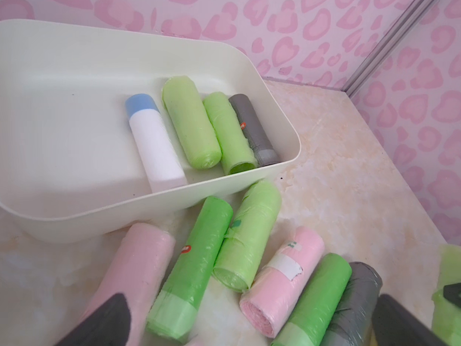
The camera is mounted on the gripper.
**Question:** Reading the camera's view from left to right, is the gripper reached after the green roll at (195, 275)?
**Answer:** yes

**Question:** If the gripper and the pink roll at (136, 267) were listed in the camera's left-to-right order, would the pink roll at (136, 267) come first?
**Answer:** yes

